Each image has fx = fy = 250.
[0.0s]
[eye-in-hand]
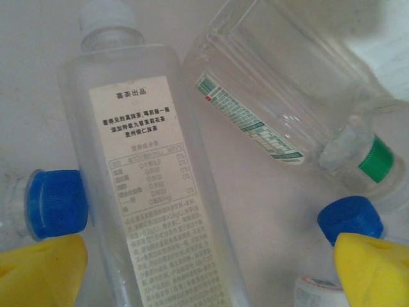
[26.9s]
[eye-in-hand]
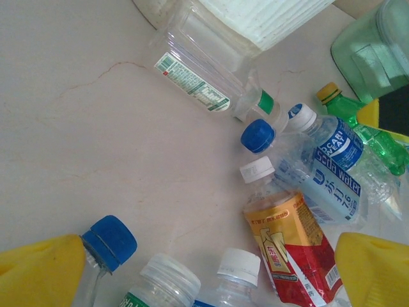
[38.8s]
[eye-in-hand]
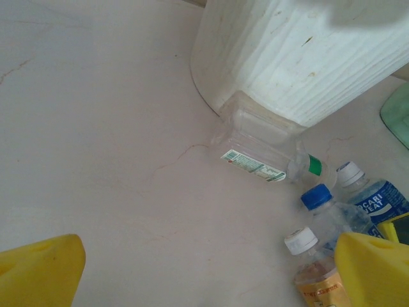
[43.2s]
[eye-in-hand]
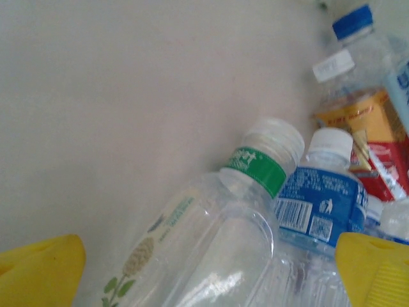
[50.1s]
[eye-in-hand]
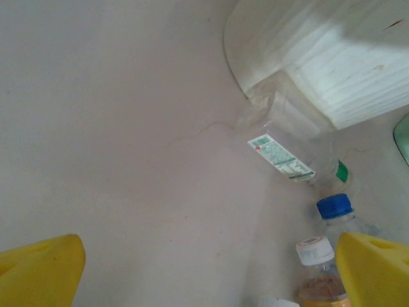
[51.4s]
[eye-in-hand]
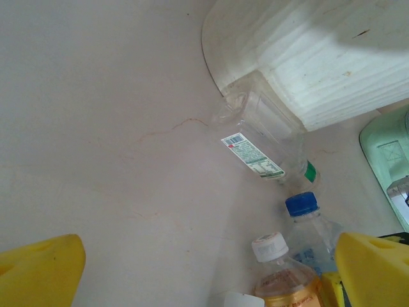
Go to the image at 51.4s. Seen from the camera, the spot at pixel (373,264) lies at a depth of 74 millimeters.
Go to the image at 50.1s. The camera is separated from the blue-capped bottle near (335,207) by 256 millimeters.
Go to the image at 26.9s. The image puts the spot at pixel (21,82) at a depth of 184 millimeters.
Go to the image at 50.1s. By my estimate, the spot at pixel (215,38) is 314 millimeters from the camera.
